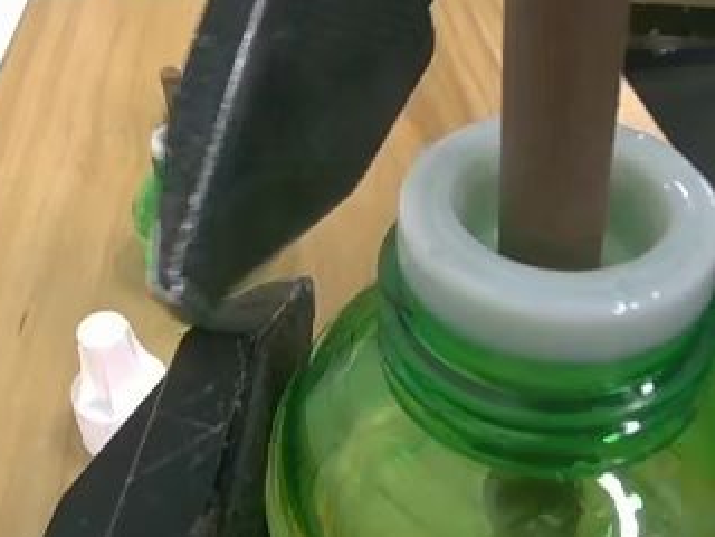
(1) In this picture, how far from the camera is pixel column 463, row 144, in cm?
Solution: 6.6 centimetres
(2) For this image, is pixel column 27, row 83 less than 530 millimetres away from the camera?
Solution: yes
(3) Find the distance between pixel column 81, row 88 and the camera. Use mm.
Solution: 408 millimetres
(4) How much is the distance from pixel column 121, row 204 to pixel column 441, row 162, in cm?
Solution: 28.7 centimetres
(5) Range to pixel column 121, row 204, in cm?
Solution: 33.6 centimetres
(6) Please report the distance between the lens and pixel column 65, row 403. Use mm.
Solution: 260 millimetres
